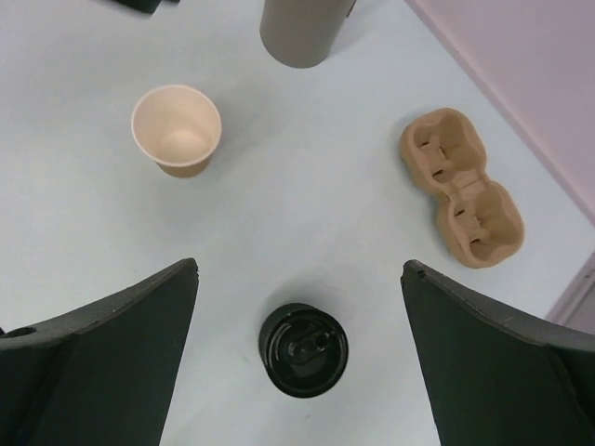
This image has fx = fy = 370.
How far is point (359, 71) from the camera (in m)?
0.534
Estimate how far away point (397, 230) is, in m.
0.502
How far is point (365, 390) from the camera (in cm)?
45.4
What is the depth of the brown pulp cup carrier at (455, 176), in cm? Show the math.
Physical span ≈ 21.3 cm
Endpoints: (424, 115), (499, 262)
Span in pixels = √((499 − 424)² + (262 − 115)²) = 165 px
Depth = focal length × physical span ÷ span in pixels = 370 × 21.3 ÷ 165 = 47.8 cm
